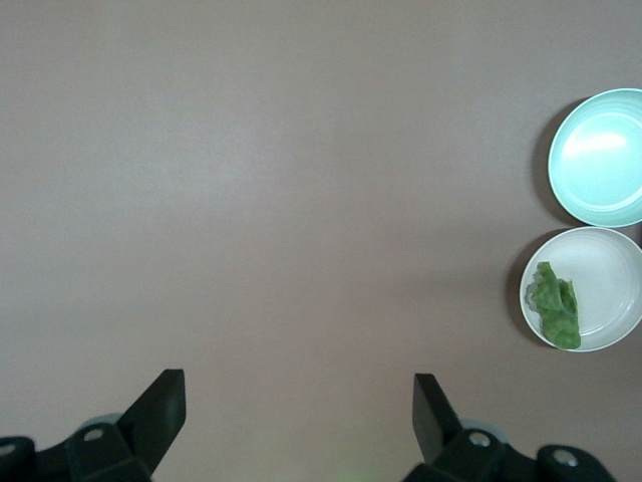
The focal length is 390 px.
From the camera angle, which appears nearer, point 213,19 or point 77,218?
point 213,19

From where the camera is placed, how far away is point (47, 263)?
637 mm

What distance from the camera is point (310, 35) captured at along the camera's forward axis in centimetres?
57.2

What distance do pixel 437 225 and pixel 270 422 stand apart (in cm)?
43.5

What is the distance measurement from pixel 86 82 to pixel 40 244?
10.67 inches

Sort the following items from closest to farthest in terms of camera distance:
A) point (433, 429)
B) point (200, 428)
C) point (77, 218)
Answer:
point (433, 429)
point (77, 218)
point (200, 428)

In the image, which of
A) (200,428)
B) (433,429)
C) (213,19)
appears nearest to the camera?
(433,429)

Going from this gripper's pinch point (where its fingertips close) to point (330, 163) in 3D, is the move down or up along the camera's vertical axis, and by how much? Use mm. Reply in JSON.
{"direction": "up", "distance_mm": 188}

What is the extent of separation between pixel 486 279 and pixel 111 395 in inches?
26.03

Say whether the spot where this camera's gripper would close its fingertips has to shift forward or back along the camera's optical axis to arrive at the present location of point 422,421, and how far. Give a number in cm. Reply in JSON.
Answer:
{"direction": "back", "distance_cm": 3.0}

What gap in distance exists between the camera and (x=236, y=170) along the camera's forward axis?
60.5 centimetres

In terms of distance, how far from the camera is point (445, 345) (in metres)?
0.636

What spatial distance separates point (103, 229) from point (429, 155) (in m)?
0.531

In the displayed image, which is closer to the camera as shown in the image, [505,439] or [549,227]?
[549,227]

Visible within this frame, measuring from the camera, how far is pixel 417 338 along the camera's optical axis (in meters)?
0.636

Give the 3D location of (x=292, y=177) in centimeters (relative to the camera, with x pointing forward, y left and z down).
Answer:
(60.4, 4.9, -10.5)

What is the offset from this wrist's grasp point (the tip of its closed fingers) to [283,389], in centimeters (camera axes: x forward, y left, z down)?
(49.2, 5.9, 18.1)

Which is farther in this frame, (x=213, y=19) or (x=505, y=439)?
(x=505, y=439)

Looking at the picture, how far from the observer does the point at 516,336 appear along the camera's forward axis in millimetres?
630

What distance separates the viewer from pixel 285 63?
1.900 ft

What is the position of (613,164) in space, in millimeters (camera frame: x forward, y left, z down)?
(578, -434, -122)

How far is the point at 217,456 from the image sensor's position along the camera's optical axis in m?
0.680

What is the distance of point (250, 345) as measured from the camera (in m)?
0.648

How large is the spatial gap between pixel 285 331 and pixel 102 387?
0.337m

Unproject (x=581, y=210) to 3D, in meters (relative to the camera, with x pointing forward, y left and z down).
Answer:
(0.581, -0.387, -0.053)

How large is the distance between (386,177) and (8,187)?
604mm

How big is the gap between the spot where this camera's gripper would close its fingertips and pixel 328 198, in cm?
46.3
